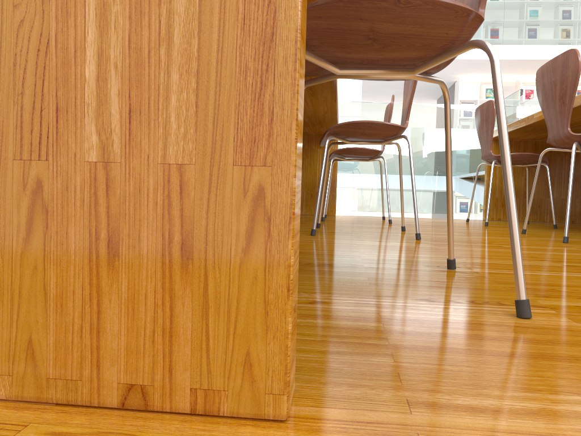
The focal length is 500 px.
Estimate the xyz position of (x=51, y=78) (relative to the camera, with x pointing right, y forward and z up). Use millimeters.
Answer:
(-153, 321, 89)

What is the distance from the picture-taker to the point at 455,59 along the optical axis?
7966 mm

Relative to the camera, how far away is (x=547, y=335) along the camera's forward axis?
0.54 metres

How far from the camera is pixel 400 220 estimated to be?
3085 millimetres

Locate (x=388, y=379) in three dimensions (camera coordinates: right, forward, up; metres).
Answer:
(0.08, 0.40, -0.13)

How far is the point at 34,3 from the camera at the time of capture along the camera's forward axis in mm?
321

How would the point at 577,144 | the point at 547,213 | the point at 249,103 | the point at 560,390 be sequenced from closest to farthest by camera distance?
1. the point at 249,103
2. the point at 560,390
3. the point at 577,144
4. the point at 547,213

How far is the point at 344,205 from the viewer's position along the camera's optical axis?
356cm

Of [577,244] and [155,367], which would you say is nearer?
[155,367]

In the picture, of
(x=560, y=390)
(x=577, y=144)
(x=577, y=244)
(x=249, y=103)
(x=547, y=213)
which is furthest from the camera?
(x=547, y=213)

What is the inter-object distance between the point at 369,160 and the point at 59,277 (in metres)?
2.62

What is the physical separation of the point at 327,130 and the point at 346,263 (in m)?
0.82

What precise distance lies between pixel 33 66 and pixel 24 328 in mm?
170

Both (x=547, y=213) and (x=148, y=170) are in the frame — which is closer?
(x=148, y=170)

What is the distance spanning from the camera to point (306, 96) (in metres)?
2.14

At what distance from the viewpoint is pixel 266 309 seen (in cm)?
31

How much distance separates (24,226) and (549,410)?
0.38m

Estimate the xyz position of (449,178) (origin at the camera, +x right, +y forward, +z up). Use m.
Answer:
(0.31, 0.99, 0.08)

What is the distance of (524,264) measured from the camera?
3.77 ft

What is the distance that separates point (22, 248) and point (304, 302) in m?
0.41

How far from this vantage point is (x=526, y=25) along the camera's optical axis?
7.89 meters

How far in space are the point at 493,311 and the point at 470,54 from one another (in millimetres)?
8137

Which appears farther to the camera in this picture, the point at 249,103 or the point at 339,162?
the point at 339,162
